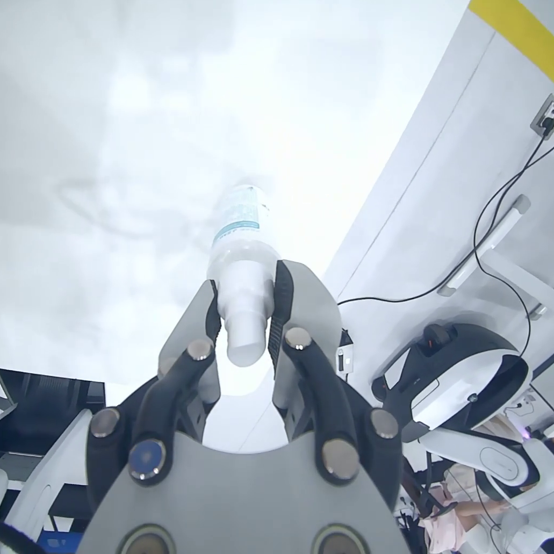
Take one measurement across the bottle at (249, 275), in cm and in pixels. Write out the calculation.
Physical size: about 3.2 cm
Edge pixels: (207, 271), (273, 278)
Size in the image = sqrt((273 - 207)^2 + (278 - 271)^2) = 66 px
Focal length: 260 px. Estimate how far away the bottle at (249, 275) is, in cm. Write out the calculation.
Distance from the camera = focal length * physical size / size in the image = 260 * 3.2 / 66 = 12.6 cm
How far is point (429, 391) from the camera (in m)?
1.166
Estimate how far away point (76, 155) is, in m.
0.188
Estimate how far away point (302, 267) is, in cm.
11.5
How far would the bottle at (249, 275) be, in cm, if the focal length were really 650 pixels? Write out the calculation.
Distance from the camera = focal length * physical size / size in the image = 650 * 3.2 / 66 = 31.5 cm
